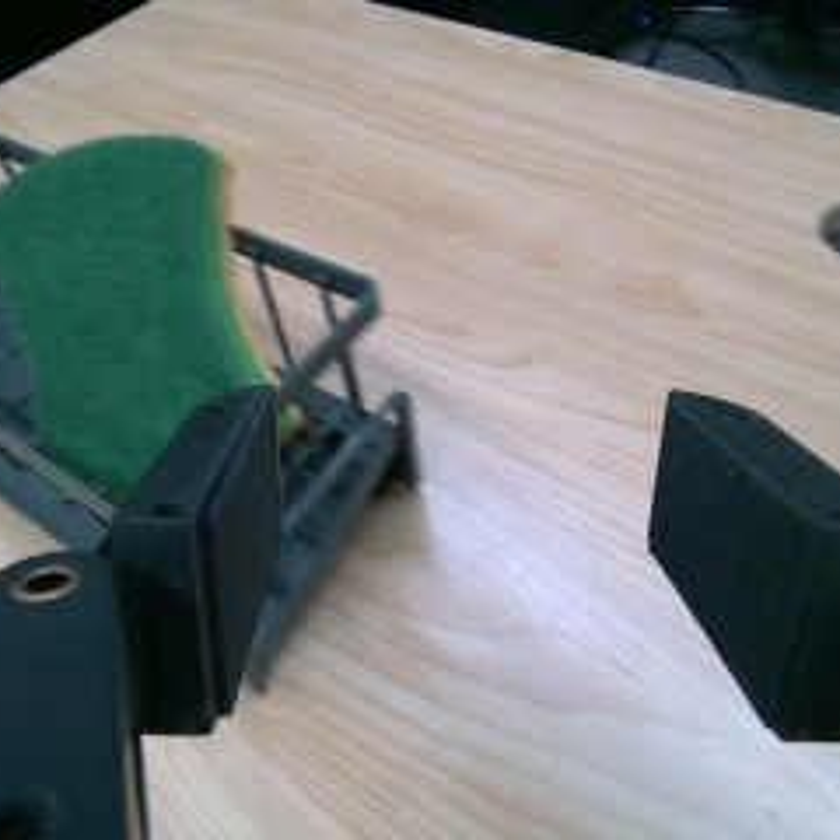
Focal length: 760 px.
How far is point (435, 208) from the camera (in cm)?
39.1
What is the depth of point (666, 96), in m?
0.429
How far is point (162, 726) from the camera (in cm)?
7.5
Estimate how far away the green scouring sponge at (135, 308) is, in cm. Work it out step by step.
Real size ≈ 6.3 cm
Edges: (24, 345), (230, 278)
Apparent size = √((230 − 24)² + (345 − 278)²) = 217 px
Depth = focal length × real size / apparent size = 760 × 6.3 / 217 = 22.1 cm
